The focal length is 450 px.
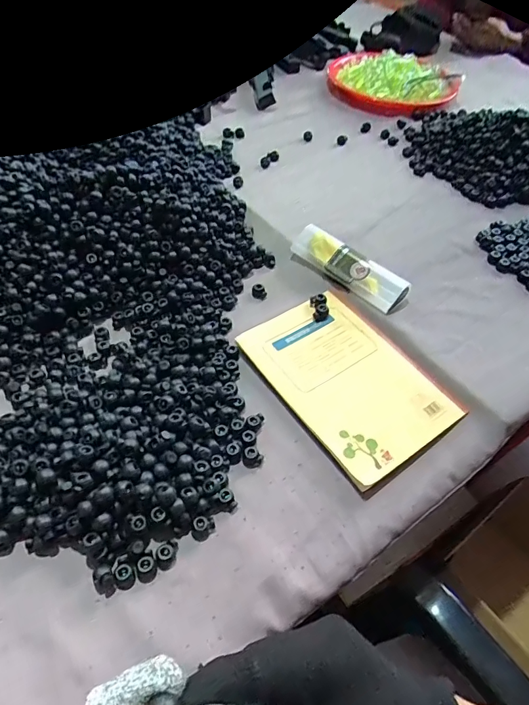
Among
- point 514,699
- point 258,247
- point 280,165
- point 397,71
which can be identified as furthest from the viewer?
point 397,71

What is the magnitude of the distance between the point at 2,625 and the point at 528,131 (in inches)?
35.18

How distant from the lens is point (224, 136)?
78.4cm

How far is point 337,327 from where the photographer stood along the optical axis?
20.15 inches

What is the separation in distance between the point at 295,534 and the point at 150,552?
0.117 meters

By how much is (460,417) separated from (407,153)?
0.522 m

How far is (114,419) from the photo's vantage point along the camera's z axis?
0.401 metres

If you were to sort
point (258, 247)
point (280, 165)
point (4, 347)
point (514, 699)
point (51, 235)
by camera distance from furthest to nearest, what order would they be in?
point (280, 165), point (258, 247), point (51, 235), point (4, 347), point (514, 699)

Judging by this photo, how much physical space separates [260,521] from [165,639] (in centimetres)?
10.9

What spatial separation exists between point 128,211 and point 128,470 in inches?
12.52

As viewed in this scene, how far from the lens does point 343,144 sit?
0.788 meters

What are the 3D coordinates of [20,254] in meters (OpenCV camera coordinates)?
(-0.265, -0.106, 0.489)

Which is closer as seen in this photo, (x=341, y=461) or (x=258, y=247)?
(x=341, y=461)

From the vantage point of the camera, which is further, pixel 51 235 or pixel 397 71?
pixel 397 71

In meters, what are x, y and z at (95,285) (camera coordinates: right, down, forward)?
(-0.190, -0.075, 0.507)

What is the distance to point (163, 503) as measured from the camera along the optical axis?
14.16 inches

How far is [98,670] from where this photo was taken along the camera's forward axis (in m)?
0.310

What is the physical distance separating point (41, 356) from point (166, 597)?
0.890 feet

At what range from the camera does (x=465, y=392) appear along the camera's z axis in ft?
1.489

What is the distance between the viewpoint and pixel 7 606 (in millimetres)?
331

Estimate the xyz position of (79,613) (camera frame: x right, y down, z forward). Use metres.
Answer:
(-0.136, 0.191, 0.331)

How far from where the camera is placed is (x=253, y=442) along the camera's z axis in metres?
0.420

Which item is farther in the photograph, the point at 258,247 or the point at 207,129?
the point at 207,129
